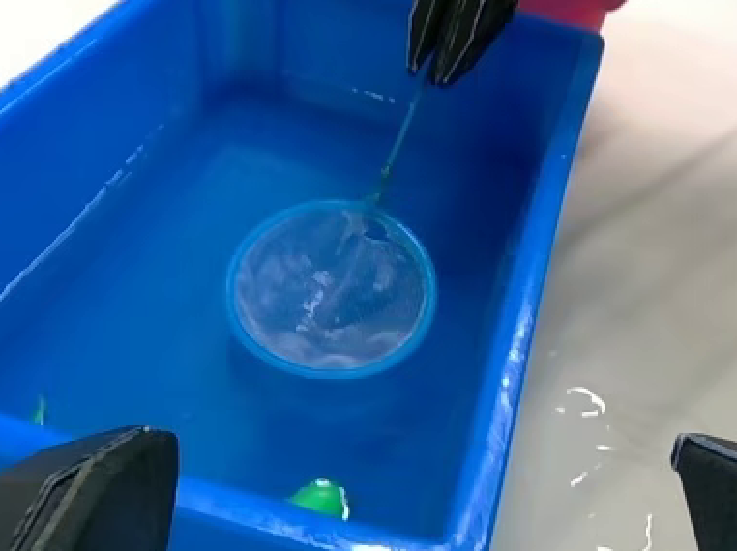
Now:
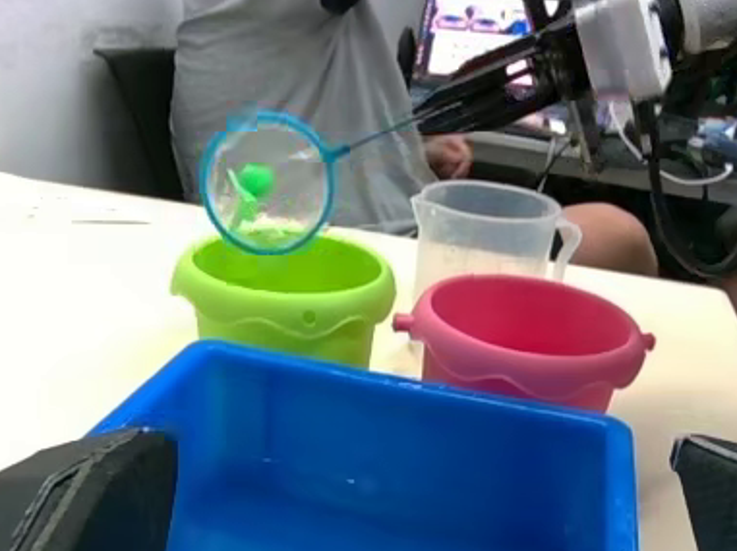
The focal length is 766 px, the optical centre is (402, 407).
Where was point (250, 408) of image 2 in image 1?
[260, 13]
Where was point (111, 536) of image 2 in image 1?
on the gripper
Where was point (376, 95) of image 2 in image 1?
out of view
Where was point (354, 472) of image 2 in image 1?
[355, 82]
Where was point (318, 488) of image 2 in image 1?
[322, 97]
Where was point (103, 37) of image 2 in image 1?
out of view
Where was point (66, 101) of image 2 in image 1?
out of view
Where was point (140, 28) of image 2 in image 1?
out of view
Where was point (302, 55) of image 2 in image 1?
out of view
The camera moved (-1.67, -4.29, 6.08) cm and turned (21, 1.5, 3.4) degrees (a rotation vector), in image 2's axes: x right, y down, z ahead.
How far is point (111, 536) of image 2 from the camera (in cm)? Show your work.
In image 1: it moves with the camera, so can't triangulate
Depth by eye: about 7.2 cm
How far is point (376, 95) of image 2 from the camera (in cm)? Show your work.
In image 1: out of view, so can't triangulate
Depth by eye: about 99.8 cm
